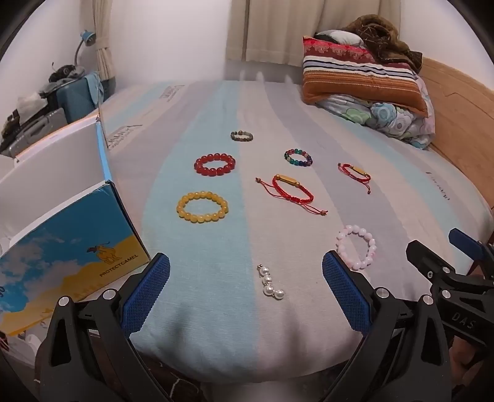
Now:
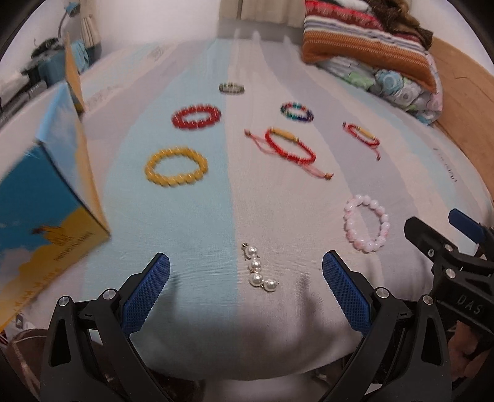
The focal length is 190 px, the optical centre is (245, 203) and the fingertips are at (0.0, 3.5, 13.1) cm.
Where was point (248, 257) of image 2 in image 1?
[262, 275]
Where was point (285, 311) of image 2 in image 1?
[292, 316]
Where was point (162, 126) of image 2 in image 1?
[187, 171]
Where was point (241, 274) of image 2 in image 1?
[257, 287]
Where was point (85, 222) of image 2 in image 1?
[134, 247]
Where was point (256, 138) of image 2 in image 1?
[265, 184]
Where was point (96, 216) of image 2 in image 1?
[142, 243]
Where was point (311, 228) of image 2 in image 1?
[310, 253]
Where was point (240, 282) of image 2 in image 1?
[255, 293]
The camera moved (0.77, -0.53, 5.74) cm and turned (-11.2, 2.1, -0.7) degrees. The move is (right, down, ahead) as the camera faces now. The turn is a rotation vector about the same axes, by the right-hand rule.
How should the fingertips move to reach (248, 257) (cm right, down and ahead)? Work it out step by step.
In image 1: (262, 275)
Lens distortion: too large to triangulate
Estimated depth ≈ 15.2 cm
Right of the camera = (x - centre x) * depth / focal length = (248 - 245) * 15.2 / 190 = 0.2 cm
Down from the camera = (y - centre y) * depth / focal length = (257 - 203) * 15.2 / 190 = 4.3 cm
Offset = (right, down, depth) - fingertips = (0.2, 4.3, 15.2) - (0.0, 3.5, 13.1) = (0.2, 0.8, 2.1) cm
Is that point where the fingertips would close? no
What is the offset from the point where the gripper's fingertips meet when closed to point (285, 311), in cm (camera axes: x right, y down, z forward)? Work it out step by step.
In image 1: (292, 316)
Lens distortion: too large to triangulate
Estimated depth ≈ 12.9 cm
Right of the camera ≈ 3.1 cm
Down from the camera ≈ 8.5 cm
Offset = (right, down, depth) - fingertips = (3.1, 8.5, 12.9) - (0.0, 3.5, 13.1) = (3.1, 5.0, -0.2) cm
Is that point where the fingertips would close? no
